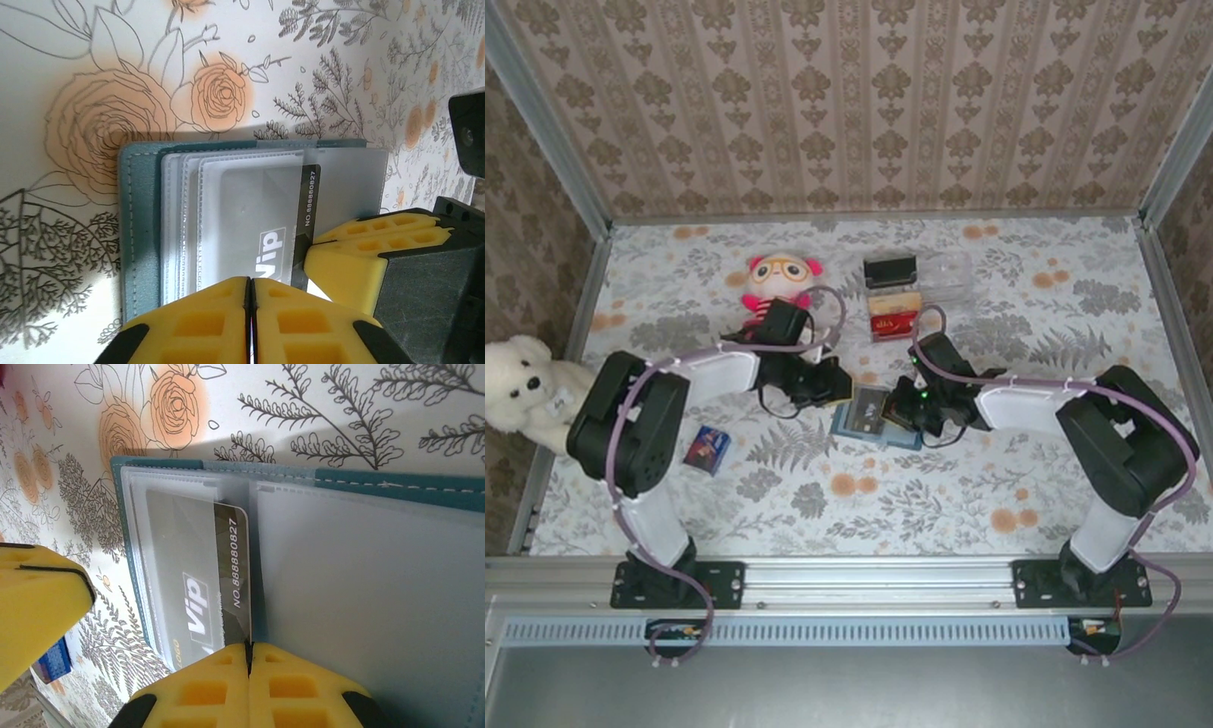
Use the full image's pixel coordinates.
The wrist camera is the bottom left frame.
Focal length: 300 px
**Which way is the open teal holder near 394,484 from the hand, and how far along each of the hand's axes in mm? Return JSON. Use signs: + is right and up and forward.**
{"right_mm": 31, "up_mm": 57, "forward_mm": -7}

**Is the closest approach of the TCP's axis to the dark card near 198,591 within 10 mm? Return JSON.**
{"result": false}

**How far in front of the end effector tip, along its axis, is the dark card near 198,591 in mm? Return JSON.**
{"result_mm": 21}

